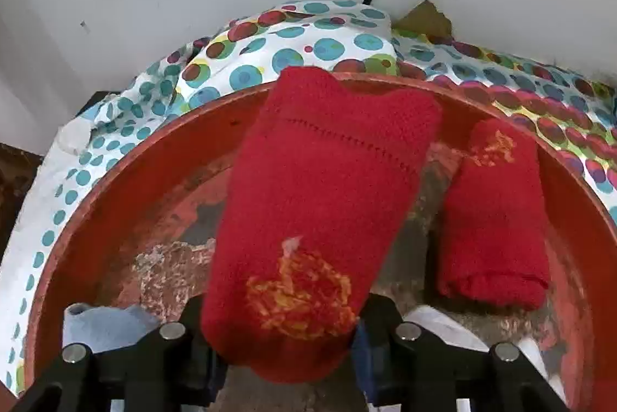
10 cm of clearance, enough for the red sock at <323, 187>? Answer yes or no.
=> yes
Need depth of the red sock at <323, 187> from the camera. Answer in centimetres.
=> 8.2
